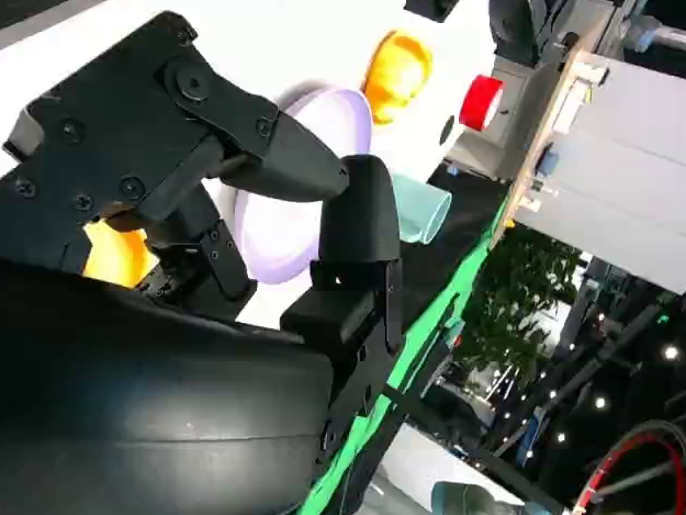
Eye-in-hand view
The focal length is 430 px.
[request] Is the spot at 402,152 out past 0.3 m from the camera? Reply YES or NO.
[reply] YES
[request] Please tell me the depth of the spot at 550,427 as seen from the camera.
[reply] About 4.89 m from the camera.
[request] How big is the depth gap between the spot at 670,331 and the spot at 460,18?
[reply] By about 3.65 m.
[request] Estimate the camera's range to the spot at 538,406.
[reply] That's 4.88 m.
